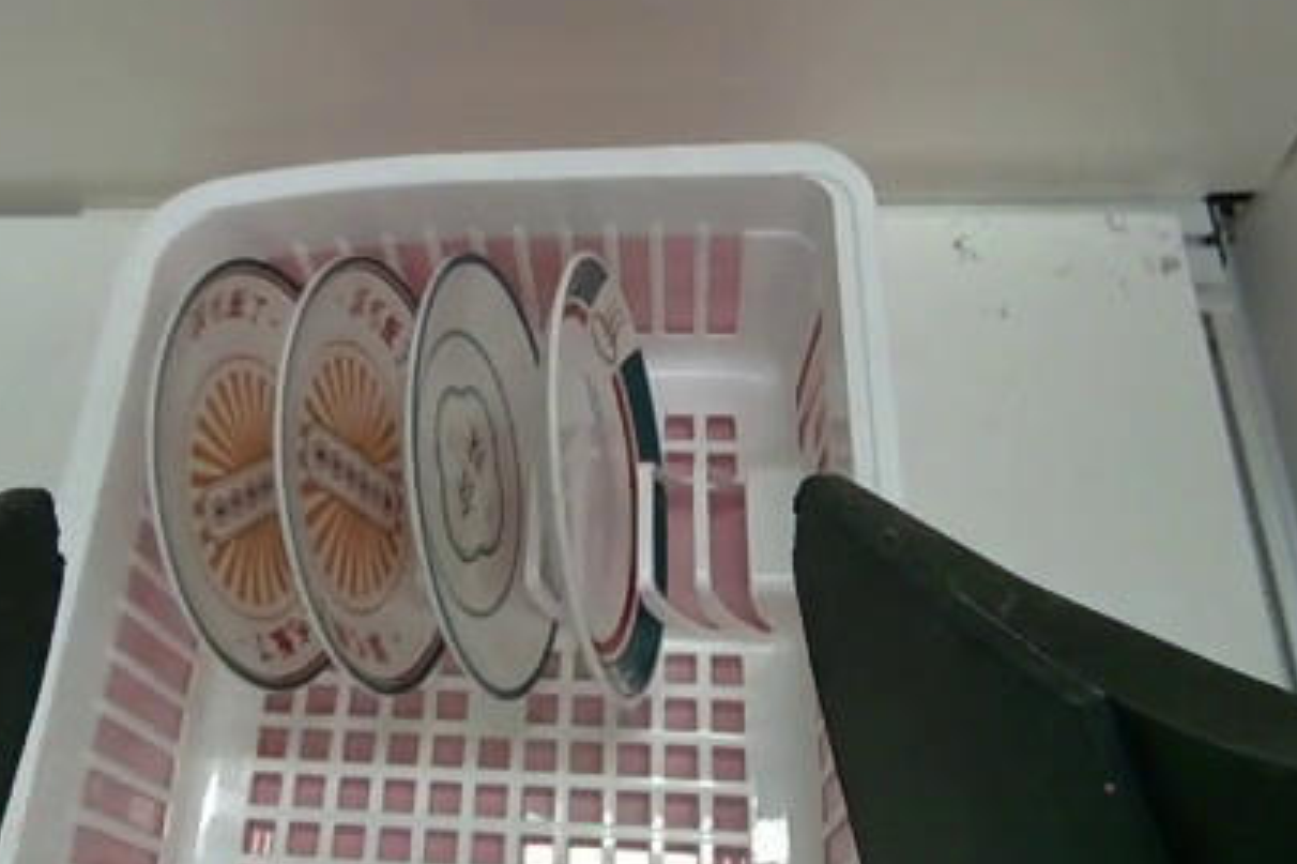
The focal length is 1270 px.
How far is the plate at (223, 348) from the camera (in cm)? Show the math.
Physical size ≈ 15.9 cm
Opposite edges: (214, 272), (246, 676)
Size in pixels = sqrt((246 - 214)^2 + (676 - 272)^2) = 405 px
Distance from the camera = focal length * physical size / size in pixels = 1270 * 15.9 / 405 = 49.9 cm
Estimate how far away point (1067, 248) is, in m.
0.657
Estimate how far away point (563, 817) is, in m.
0.525
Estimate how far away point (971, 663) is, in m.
0.095
